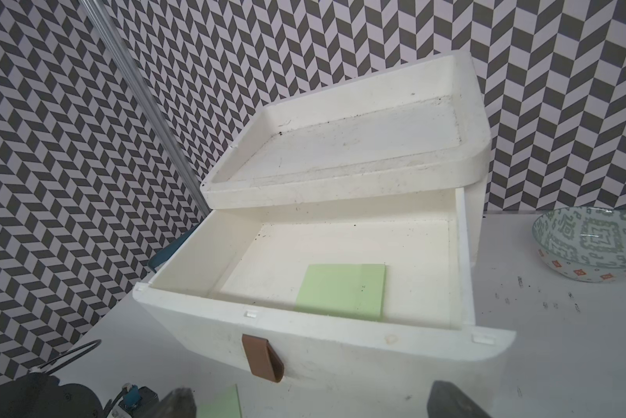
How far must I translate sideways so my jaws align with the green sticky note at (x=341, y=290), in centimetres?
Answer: right 4.1 centimeters
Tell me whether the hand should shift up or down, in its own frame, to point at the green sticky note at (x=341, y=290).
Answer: down
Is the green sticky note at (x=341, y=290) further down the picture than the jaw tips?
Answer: no
